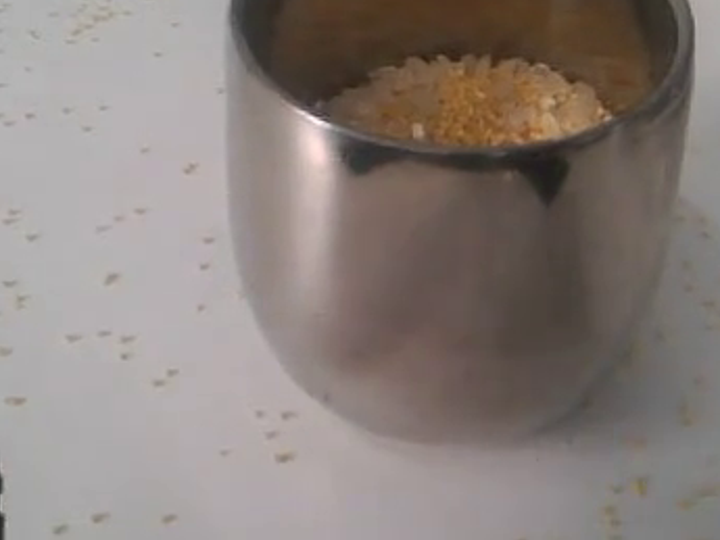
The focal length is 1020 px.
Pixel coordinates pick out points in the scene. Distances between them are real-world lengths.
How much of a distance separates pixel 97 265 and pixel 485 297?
102 millimetres

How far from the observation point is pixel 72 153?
24.1 centimetres

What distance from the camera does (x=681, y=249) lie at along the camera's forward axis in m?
0.220

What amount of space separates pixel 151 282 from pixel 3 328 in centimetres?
3.0

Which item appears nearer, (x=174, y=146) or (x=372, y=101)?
(x=372, y=101)

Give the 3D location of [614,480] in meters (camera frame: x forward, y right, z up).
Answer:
(0.183, 0.045, -0.037)

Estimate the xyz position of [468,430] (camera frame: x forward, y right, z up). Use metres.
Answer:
(0.171, 0.018, -0.026)

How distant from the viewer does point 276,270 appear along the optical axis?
0.534 feet

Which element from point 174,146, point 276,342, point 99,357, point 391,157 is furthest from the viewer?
point 174,146

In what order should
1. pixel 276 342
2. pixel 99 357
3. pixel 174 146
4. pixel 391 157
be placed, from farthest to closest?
pixel 174 146 → pixel 99 357 → pixel 276 342 → pixel 391 157

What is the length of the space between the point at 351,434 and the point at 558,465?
0.038 metres

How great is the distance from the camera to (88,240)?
223mm

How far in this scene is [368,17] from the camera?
0.585ft

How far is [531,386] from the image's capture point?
0.162 m

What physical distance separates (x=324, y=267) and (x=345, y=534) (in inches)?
2.03

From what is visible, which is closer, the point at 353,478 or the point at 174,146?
the point at 353,478

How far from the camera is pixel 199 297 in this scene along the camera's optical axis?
212mm

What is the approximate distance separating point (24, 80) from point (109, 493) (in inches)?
4.81

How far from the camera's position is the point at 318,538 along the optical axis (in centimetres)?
17.7

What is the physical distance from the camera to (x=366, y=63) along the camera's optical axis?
185 mm

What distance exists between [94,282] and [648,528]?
118mm

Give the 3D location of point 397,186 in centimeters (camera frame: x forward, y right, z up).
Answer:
(13.6, 0.5, 1.1)

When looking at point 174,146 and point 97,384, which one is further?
point 174,146
